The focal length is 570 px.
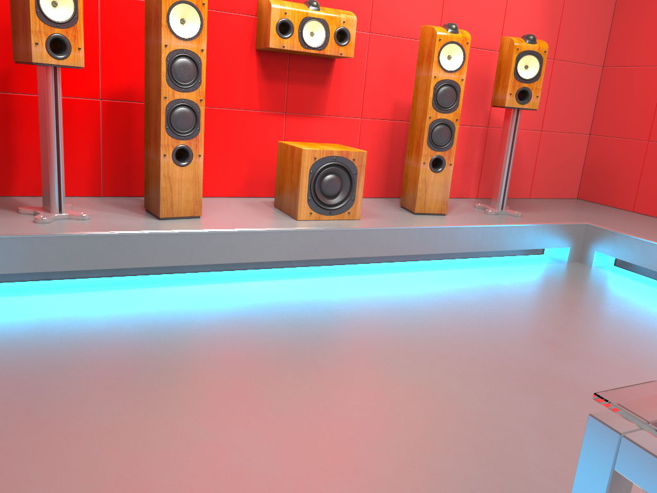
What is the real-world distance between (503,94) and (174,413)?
268 centimetres

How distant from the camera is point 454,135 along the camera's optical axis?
320 cm

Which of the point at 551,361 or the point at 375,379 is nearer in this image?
the point at 375,379

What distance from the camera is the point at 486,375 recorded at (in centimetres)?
192

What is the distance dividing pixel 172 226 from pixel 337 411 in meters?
1.27

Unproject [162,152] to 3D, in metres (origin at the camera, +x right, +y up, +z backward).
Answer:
(-0.74, 0.42, -2.53)

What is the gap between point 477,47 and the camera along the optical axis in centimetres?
374

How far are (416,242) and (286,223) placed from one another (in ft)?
2.30

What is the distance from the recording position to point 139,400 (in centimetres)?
159

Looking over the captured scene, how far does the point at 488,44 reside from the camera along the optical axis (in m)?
3.77

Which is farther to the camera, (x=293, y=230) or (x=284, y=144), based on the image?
(x=284, y=144)

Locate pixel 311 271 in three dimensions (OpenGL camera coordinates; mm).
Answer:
(-86, -126, -2892)

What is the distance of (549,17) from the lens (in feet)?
12.9

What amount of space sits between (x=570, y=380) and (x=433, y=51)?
6.22 ft

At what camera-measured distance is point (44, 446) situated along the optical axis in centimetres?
136

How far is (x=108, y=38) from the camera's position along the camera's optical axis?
9.28 ft

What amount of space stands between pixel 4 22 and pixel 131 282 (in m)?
1.35

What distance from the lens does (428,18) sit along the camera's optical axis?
11.6 feet

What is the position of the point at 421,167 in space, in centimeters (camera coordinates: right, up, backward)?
(52, 45, -320)

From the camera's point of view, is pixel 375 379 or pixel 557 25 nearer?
pixel 375 379

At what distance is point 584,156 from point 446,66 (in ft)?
6.25

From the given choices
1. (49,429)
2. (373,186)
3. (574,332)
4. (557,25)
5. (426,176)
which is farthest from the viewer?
(557,25)

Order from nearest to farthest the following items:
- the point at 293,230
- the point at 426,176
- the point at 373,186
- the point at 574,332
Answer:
1. the point at 574,332
2. the point at 293,230
3. the point at 426,176
4. the point at 373,186
